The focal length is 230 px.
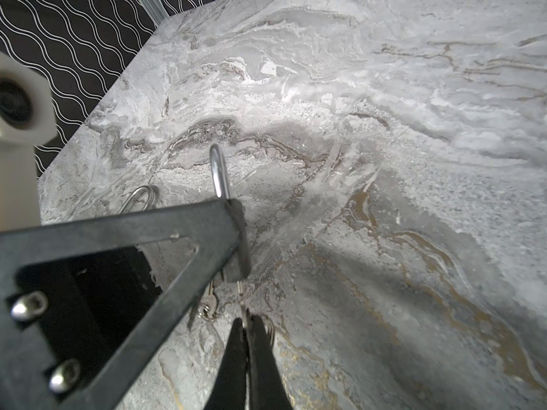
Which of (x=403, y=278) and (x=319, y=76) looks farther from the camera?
(x=319, y=76)

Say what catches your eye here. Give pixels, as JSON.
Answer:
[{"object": "thin key", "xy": [240, 290]}]

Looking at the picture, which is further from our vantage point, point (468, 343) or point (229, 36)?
point (229, 36)

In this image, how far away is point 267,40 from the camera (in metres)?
0.33

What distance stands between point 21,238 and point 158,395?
0.17m

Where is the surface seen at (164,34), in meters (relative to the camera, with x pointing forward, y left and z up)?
(0.532, 0.272, 0.399)

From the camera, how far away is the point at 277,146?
23.7cm

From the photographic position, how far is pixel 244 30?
14.81 inches

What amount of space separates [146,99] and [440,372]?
0.50 m

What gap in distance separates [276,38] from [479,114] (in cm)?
26.2

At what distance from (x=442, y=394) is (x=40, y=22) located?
0.81 metres

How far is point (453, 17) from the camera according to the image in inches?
8.97

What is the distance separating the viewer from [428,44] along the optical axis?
0.737 feet

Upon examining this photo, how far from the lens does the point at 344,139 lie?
21.2 centimetres

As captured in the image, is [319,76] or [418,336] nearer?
[418,336]

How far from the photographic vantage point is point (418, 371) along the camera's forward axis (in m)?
0.13

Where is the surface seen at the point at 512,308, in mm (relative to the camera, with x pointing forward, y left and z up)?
(133, -119, -48)

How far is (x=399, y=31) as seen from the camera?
9.65 inches
